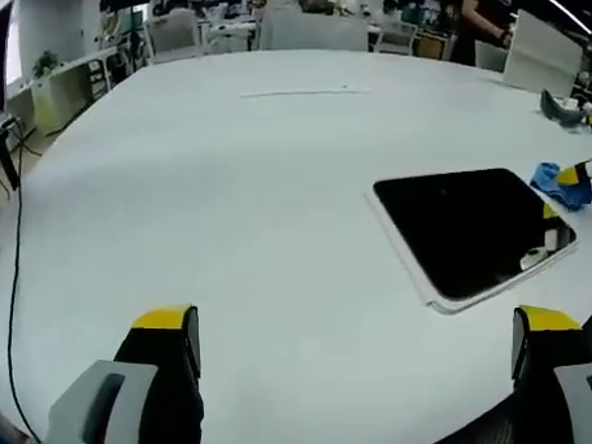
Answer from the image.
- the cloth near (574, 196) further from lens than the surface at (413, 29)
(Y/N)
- N
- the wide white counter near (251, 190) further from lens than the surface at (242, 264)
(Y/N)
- Y
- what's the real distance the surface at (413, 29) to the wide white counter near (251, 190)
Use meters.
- The distance separating the surface at (413, 29) and the wide white counter near (251, 190) is roughly 3.397 m.
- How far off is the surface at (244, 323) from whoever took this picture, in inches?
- The depth of the surface at (244, 323) is 7.5 in.
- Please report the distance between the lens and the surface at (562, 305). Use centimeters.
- Looking through the camera, the surface at (562, 305) is about 15.6 cm away.
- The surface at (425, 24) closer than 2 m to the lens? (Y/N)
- N
